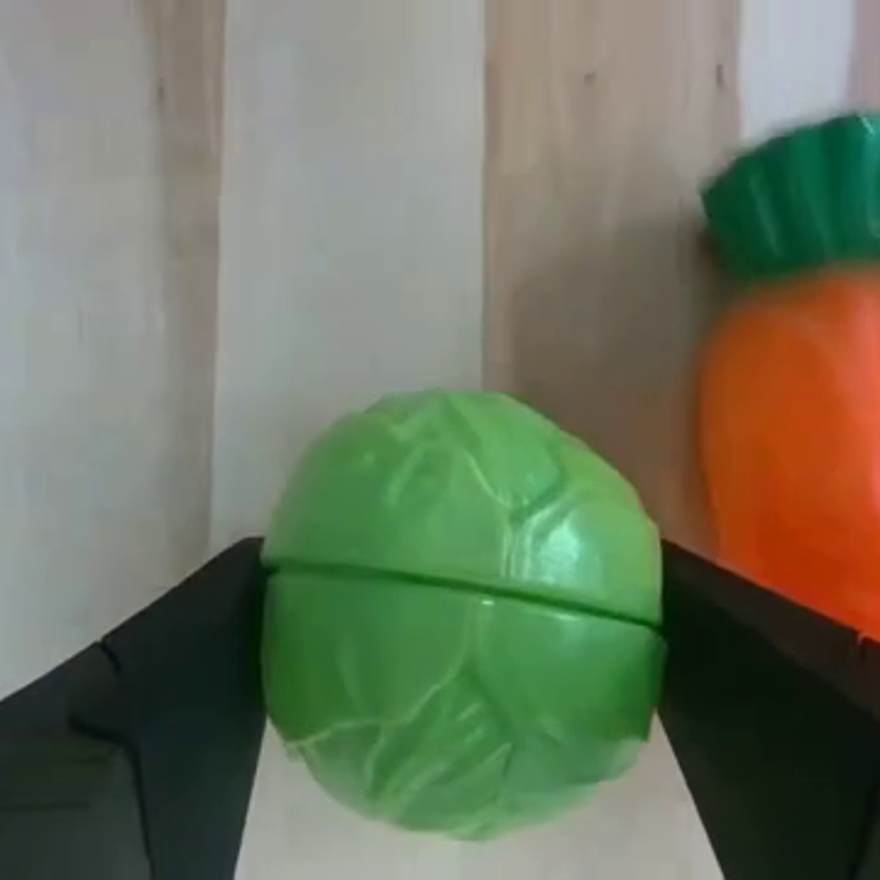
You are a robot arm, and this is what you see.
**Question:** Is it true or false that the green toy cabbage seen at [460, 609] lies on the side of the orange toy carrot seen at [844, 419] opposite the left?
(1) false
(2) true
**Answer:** (1)

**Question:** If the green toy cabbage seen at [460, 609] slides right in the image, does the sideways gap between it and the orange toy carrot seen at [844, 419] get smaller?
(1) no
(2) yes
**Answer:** (2)

